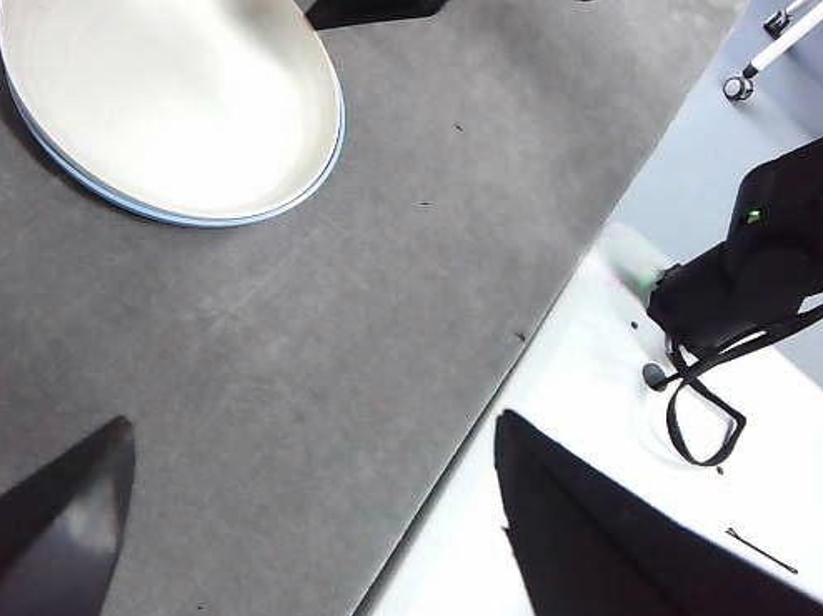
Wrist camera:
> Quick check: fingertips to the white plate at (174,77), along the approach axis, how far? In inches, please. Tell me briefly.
14.6 in in the pointing direction.
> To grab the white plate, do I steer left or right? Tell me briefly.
Left, that's it.
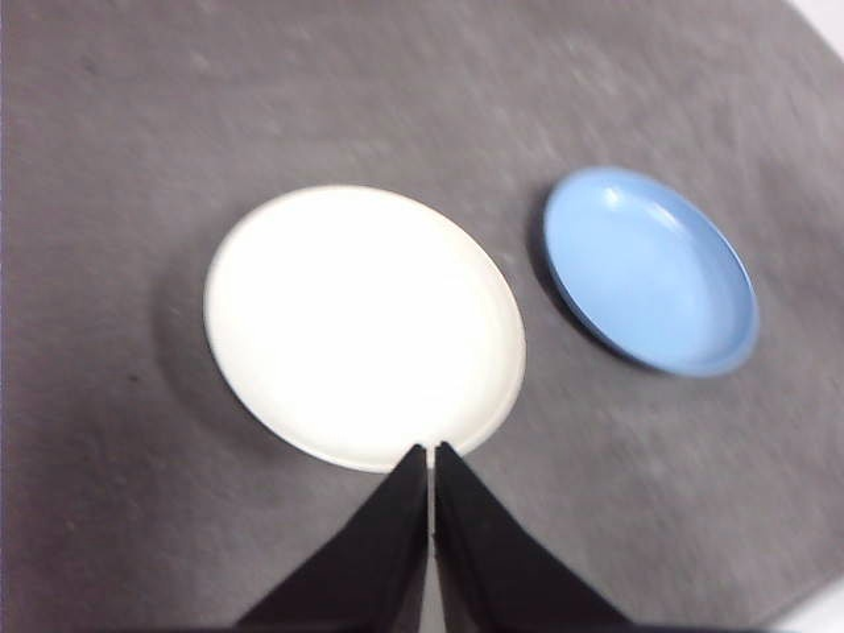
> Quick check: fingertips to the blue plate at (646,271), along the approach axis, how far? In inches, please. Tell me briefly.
15.5 in in the pointing direction.
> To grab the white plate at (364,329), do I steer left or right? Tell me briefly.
Left, that's it.
